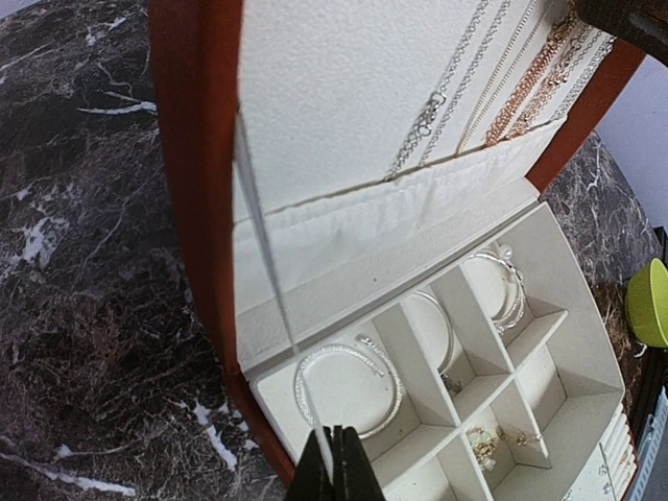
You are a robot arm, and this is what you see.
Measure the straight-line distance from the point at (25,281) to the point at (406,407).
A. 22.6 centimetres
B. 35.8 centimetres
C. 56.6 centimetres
A
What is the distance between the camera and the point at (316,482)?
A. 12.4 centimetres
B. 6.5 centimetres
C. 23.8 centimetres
B
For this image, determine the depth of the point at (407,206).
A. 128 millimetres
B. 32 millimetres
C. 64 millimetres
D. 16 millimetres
A
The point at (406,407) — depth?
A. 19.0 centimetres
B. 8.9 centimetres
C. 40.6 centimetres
A
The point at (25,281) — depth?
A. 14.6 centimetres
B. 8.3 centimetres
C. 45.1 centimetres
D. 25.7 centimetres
A
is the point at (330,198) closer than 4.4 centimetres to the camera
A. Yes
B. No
B
